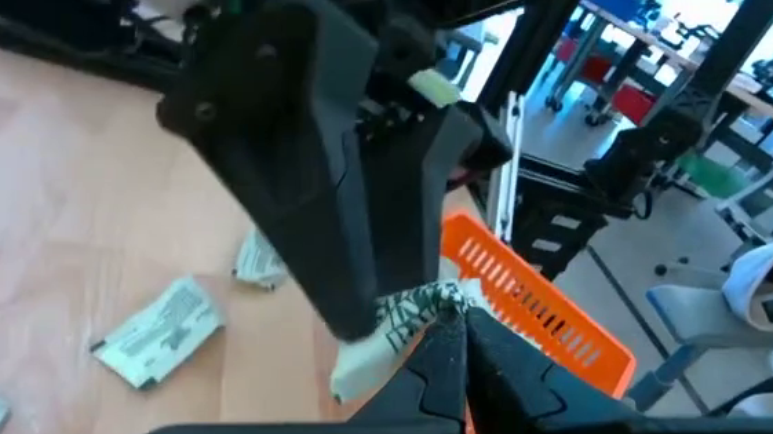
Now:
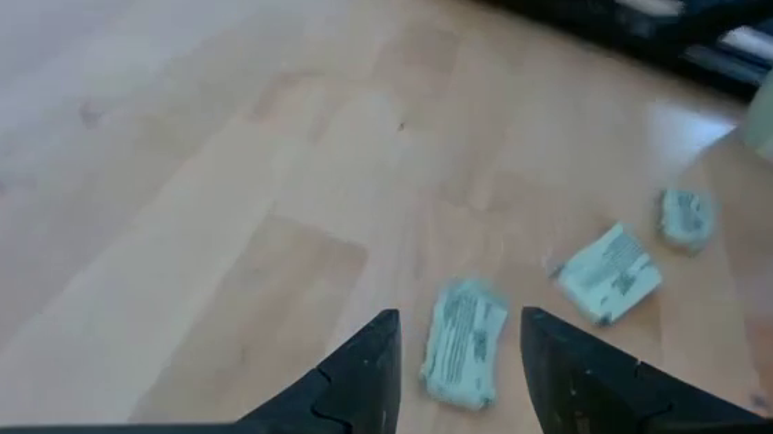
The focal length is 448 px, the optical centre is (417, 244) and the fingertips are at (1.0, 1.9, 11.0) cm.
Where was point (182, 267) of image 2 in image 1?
out of view
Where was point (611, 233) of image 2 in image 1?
[170, 290]
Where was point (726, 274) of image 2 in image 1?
[302, 299]
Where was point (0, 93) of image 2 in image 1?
out of view
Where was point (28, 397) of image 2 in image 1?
out of view
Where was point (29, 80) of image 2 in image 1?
out of view
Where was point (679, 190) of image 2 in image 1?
[257, 233]
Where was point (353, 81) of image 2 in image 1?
out of view
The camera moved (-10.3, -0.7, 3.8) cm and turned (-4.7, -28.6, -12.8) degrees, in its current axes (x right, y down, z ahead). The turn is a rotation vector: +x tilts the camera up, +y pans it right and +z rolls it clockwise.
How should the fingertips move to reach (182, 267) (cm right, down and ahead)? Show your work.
Match in image 1: out of view, so can't triangulate
Depth by eye ≈ 17.4 cm
Right of the camera = (x - centre x) × depth / focal length = (182 - 417) × 17.4 / 448 = -9.1 cm
Down from the camera = (y - centre y) × depth / focal length = (267 - 244) × 17.4 / 448 = 0.9 cm
From the fingertips = (right, down, depth) - fingertips = (-9.1, 0.9, 17.4) - (1.0, 1.9, 11.0) = (-10.1, -1.0, 6.4) cm
Would the fingertips close on that exact spot? no
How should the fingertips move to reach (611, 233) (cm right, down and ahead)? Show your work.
Match in image 1: (170, 290)
Lens distortion: small
With the camera's turn undone = (170, 290) rotated by (4.7, 28.6, 12.8) degrees = (414, 224)
Parallax in x = 414 - 611 = -197 px
Pixels from centre = 414 - 417 = -3 px
Depth = (focal length × move right - pixels from centre × move ahead) / parallax = (448 × (-10.3) - (-3) × 3.8) / (-197) = (-4614.4 - (-11.4)) / (-197) = -4603 / (-197) = 23.4 cm
Right of the camera = (x - centre x) × depth / focal length = (611 - 417) × 23.4 / 448 = 10.1 cm
Down from the camera = (y - centre y) × depth / focal length = (233 - 244) × 23.4 / 448 = -0.6 cm
From the fingertips = (right, down, depth) - fingertips = (10.1, -0.6, 23.4) - (1.0, 1.9, 11.0) = (9.1, -2.5, 12.4) cm
Would the fingertips close on that exact spot? no
